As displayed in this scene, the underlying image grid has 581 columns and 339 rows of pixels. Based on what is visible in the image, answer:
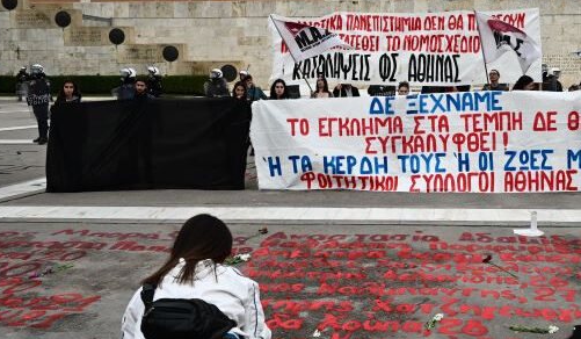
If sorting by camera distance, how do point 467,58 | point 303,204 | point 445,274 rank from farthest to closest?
point 467,58 > point 303,204 > point 445,274

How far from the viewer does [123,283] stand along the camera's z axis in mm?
6764

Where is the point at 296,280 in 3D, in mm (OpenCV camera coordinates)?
(82, 997, 6530)

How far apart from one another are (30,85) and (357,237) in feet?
36.7

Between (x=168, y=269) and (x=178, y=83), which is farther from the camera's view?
(x=178, y=83)

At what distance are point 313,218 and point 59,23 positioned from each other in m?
28.7

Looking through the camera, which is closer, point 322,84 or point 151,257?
point 151,257

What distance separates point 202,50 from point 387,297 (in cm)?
2911

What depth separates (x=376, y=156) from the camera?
10643 mm

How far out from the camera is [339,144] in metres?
10.8

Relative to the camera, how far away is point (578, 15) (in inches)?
1189

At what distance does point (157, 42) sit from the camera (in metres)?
34.4

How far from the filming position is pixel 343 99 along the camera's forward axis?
34.8ft

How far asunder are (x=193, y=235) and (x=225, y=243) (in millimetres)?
132

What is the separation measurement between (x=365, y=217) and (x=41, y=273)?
11.8 ft

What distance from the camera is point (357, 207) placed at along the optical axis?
9.50m

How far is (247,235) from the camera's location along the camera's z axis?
8200mm

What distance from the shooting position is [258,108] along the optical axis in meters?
11.0

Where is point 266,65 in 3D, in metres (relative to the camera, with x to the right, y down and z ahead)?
(-1.01, -4.90, 33.75)

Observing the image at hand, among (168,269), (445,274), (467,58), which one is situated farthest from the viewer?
(467,58)

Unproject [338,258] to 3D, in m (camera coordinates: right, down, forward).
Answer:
(0.50, 0.89, 7.14)

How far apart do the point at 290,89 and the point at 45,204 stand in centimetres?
540

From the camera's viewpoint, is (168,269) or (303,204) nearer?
(168,269)
